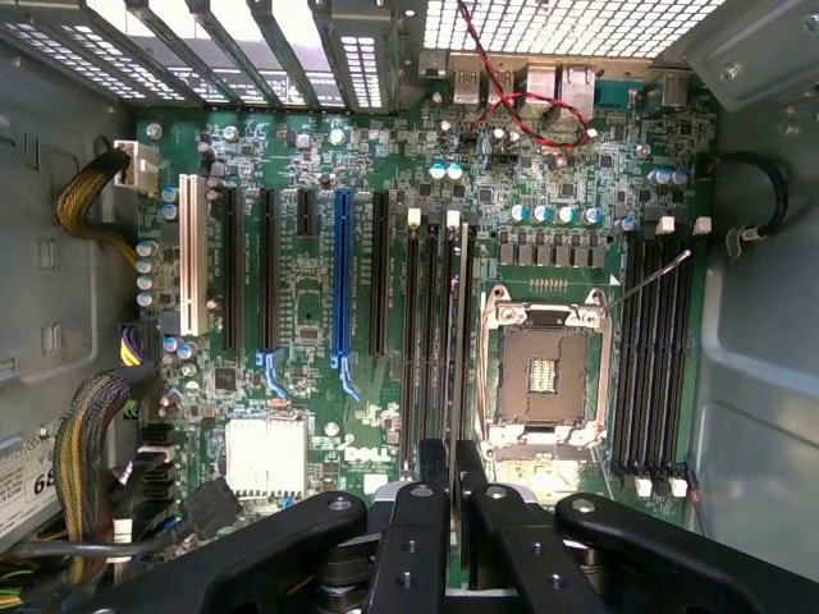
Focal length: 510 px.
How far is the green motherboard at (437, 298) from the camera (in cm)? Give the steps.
Real span ≈ 31.5 cm
Endpoints: (145, 294), (701, 302)
Span in pixels = √((701 - 145)² + (302 - 294)²) = 556 px
Distance = focal length · real span / span in pixels = 510 · 31.5 / 556 = 28.9 cm
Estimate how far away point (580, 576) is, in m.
0.08
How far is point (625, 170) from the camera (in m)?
0.28
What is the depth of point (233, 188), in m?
0.27
